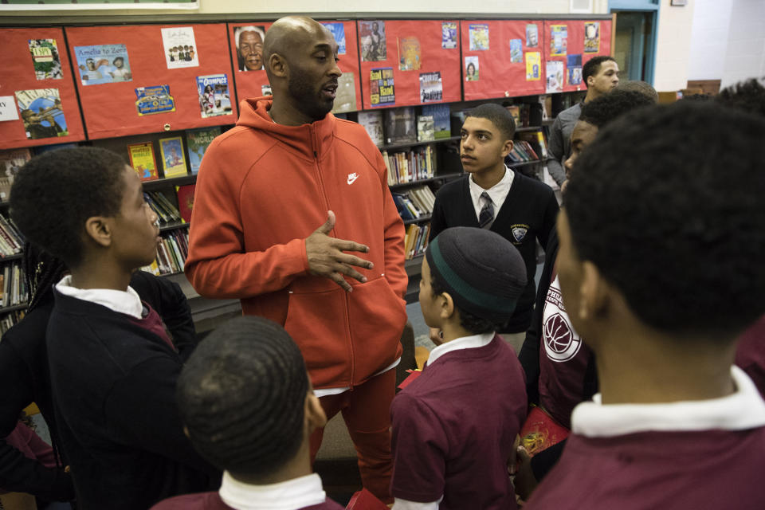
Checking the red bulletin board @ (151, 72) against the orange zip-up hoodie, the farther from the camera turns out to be the red bulletin board.
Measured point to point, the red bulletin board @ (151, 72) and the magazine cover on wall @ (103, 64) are 0.2 m apart.
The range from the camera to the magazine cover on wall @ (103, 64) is 2.9 m.
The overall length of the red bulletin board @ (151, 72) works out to 0.8 m.
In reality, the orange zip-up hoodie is 0.6 m wide.
